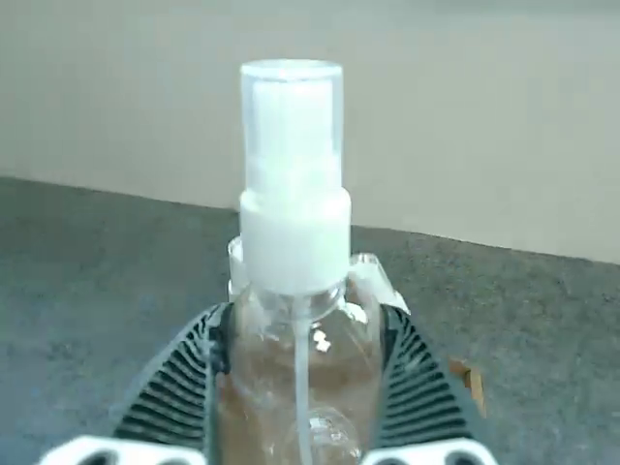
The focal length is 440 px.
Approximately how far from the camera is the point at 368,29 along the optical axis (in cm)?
31.9

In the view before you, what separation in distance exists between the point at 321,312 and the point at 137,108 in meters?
0.382

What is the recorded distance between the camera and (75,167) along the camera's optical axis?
0.480m

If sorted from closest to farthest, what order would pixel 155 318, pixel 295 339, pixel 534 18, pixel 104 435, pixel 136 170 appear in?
1. pixel 104 435
2. pixel 295 339
3. pixel 534 18
4. pixel 155 318
5. pixel 136 170

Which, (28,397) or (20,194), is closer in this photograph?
(28,397)

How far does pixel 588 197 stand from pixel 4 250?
51.4 cm

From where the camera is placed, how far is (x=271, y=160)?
0.295 ft

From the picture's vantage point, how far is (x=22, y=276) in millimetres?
381

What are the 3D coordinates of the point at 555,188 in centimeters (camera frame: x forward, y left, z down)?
(34.9, -18.7, -3.6)

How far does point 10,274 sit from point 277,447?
1.240 feet

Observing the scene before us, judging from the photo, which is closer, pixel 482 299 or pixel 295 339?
pixel 295 339

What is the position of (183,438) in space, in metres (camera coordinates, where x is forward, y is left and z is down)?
(0.080, 0.025, 0.037)

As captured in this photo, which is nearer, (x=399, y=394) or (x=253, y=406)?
(x=399, y=394)

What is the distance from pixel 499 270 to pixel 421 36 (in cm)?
19.6

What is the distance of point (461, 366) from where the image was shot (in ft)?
0.824

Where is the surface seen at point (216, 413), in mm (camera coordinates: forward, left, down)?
(88, 21, 36)

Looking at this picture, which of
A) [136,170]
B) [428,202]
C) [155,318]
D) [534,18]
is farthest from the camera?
[136,170]

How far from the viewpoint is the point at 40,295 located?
36.2 cm

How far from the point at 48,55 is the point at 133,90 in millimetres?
87

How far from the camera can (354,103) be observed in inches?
13.91

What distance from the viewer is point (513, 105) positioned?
0.323 metres

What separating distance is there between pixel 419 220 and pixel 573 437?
0.665ft

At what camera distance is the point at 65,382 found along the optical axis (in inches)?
11.67
